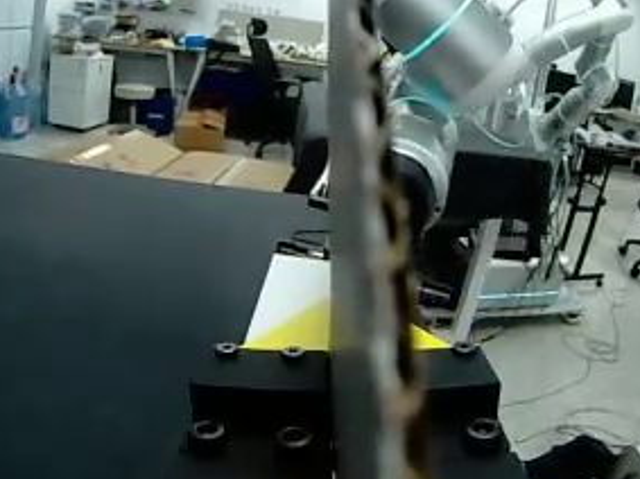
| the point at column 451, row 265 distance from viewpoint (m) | 1.9 |
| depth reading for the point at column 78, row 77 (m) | 3.4 |
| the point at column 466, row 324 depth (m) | 1.6 |
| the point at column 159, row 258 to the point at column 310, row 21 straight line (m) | 4.5 |
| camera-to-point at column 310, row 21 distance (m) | 4.5 |
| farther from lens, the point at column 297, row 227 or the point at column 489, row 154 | point at column 489, row 154 |
